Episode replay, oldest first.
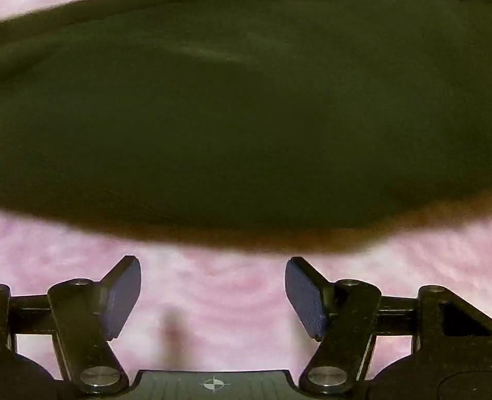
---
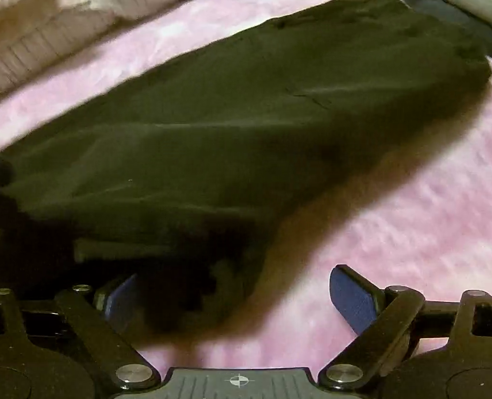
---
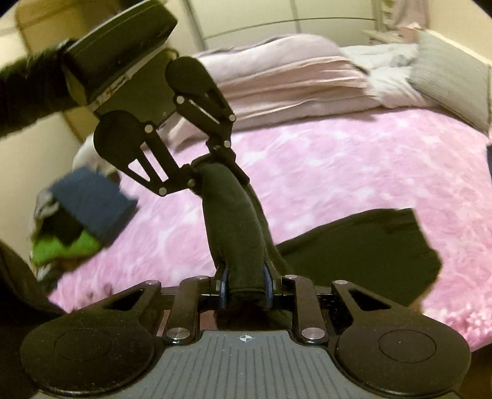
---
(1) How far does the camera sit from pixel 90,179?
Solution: 0.670 m
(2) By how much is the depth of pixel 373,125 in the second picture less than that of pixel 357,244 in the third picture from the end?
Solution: 0.034 m
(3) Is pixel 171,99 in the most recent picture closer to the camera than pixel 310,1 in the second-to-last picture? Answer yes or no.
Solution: Yes
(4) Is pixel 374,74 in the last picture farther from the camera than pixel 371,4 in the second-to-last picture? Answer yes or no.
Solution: Yes
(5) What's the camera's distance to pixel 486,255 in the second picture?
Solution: 0.172 m
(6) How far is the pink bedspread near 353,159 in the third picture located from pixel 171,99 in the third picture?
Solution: 0.514 m
